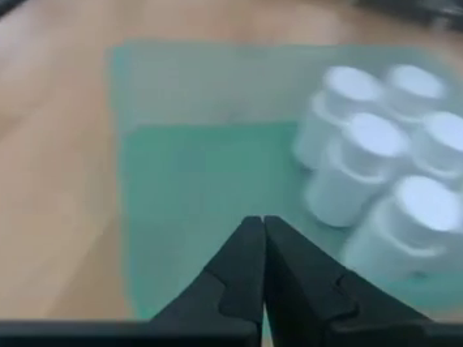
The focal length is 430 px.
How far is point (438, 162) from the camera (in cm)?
26.1
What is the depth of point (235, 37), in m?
0.424
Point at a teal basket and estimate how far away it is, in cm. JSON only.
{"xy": [210, 99], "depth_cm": 31.6}
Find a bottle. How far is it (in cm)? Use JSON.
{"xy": [367, 149], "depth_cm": 23.7}
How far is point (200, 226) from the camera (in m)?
0.269
